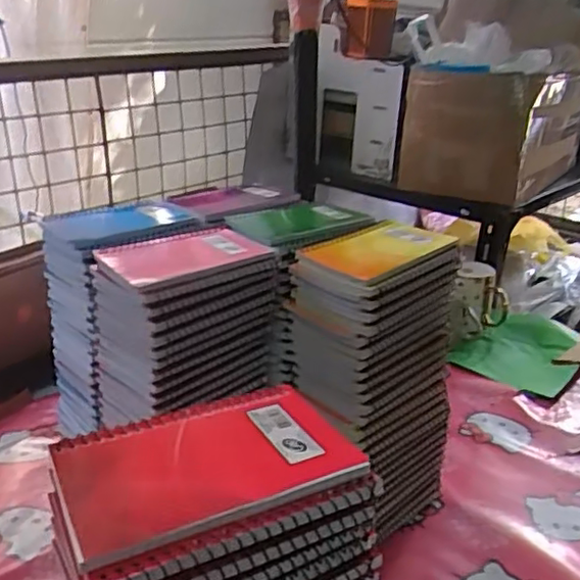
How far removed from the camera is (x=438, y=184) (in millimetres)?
1183

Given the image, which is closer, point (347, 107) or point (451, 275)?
point (451, 275)

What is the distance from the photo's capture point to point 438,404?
0.637 meters

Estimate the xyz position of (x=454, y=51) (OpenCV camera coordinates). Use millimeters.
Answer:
(270, -390, 1078)

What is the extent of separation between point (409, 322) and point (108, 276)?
10.04 inches

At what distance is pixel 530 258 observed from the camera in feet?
4.455

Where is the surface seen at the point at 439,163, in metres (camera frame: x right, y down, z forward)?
(0.266, -0.224, 1.171)

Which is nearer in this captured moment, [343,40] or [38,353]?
[38,353]

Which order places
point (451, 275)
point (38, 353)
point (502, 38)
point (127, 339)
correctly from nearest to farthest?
point (127, 339) → point (451, 275) → point (38, 353) → point (502, 38)

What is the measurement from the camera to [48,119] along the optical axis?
103.0 cm

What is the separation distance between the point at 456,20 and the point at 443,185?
0.934 feet

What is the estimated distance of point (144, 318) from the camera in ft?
1.659

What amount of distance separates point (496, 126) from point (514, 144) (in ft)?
0.133

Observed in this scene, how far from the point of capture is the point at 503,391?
862 mm

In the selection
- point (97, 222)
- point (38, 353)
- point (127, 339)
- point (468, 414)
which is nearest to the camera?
point (127, 339)

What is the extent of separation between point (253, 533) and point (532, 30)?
1140mm

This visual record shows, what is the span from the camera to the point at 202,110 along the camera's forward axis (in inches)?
49.83

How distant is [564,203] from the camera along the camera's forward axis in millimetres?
1822

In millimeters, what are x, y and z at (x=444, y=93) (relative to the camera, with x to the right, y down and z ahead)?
(256, -326, 1091)

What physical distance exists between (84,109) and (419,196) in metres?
0.582

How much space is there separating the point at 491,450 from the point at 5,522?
1.743 feet

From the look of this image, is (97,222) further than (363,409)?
Yes

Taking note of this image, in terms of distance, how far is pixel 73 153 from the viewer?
1.076 meters
